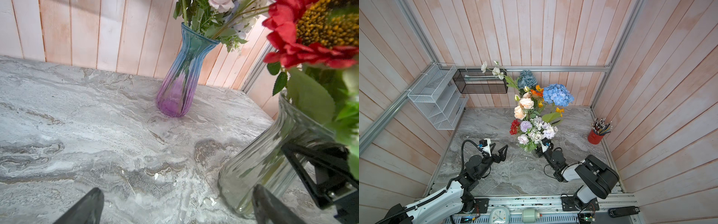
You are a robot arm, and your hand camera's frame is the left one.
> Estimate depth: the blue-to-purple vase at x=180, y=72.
0.380 m
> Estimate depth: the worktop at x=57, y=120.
0.299 m
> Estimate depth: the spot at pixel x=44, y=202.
0.204 m
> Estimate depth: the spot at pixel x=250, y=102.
0.740 m
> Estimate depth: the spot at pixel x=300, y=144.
0.207 m
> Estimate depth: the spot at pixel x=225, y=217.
0.280 m
